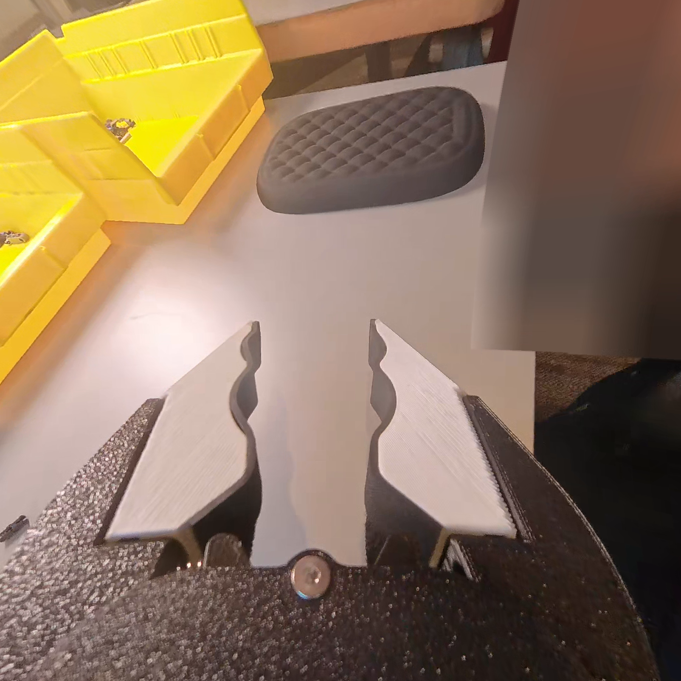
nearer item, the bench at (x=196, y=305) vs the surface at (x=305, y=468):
The surface at (x=305, y=468)
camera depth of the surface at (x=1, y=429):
0.23 meters
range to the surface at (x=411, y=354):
0.11 meters
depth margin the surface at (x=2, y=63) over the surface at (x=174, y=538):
0.32 meters
